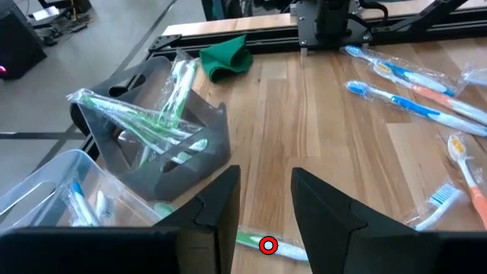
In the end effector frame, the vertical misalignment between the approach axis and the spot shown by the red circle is 12.2 cm down.
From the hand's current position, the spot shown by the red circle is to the right.
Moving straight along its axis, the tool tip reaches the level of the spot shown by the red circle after 9.2 cm.
